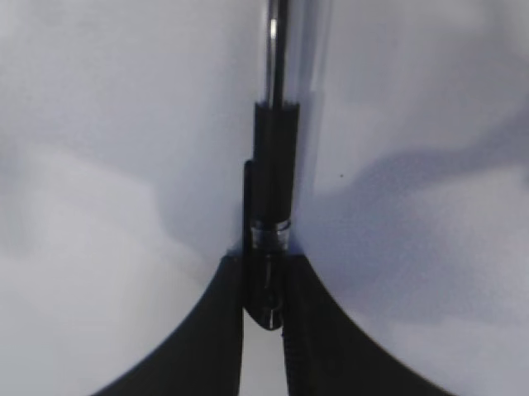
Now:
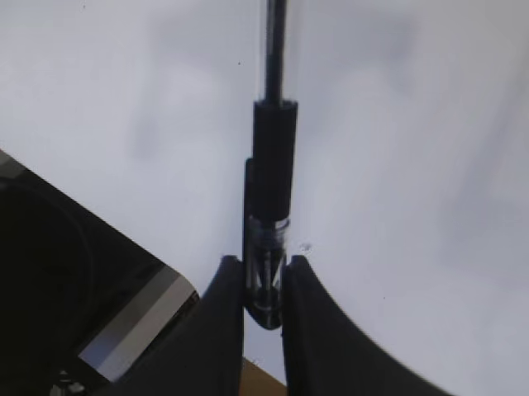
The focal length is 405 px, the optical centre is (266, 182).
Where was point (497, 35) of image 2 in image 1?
out of view
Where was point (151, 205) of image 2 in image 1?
out of view
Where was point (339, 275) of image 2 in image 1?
out of view
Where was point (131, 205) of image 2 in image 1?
out of view
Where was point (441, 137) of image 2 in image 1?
out of view
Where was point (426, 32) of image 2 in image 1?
out of view
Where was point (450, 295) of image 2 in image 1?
out of view
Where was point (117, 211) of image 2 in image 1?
out of view
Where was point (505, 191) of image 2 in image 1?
out of view
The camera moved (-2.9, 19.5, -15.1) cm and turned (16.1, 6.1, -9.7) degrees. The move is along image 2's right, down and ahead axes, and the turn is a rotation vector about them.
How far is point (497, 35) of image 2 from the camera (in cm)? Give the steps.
Same point in image 1: out of view, so can't triangulate
Depth ≈ 26.2 cm
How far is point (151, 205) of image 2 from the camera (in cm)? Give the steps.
Same point in image 1: out of view, so can't triangulate
Depth ≈ 28.8 cm
